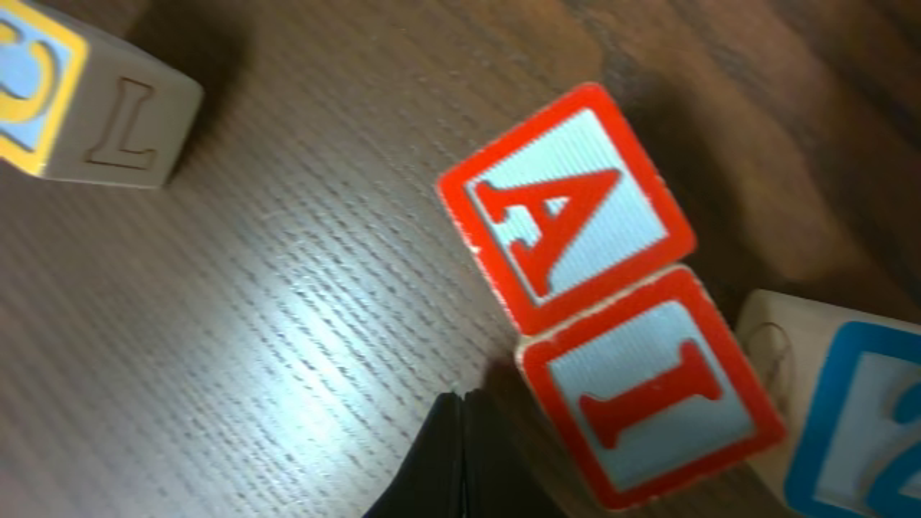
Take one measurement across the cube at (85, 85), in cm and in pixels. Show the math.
Actual size: about 3.1 cm
Edge pixels: (48, 177), (107, 34)
Size in the image = sqrt((107 - 48)^2 + (177 - 34)^2) = 155 px
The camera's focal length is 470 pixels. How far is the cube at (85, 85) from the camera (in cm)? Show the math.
Distance = focal length * actual size / size in the image = 470 * 3.1 / 155 = 9.4 cm
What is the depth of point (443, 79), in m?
0.10
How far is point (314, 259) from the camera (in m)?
0.11
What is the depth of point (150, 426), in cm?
12.6
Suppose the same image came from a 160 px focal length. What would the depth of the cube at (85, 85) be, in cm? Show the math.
Distance = focal length * actual size / size in the image = 160 * 3.1 / 155 = 3.2 cm
